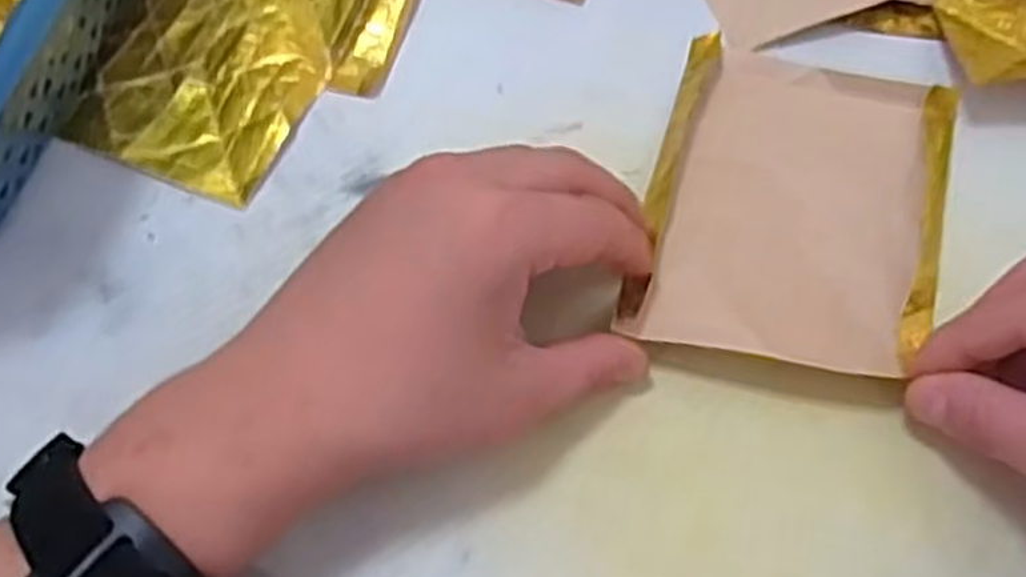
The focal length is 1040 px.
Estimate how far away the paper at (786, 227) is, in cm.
39.1
